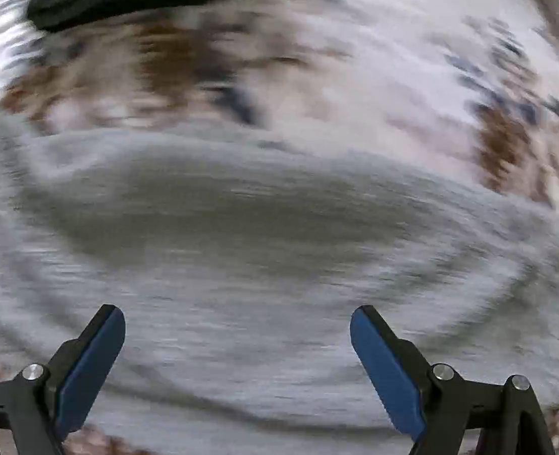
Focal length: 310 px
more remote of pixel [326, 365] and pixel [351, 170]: pixel [351, 170]
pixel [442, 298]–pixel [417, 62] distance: 24.4 centimetres
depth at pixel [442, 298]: 22.7 centimetres
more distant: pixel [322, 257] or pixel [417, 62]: pixel [417, 62]
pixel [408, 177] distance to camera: 25.7 centimetres
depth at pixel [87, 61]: 26.6 centimetres
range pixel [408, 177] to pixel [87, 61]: 36.4 centimetres
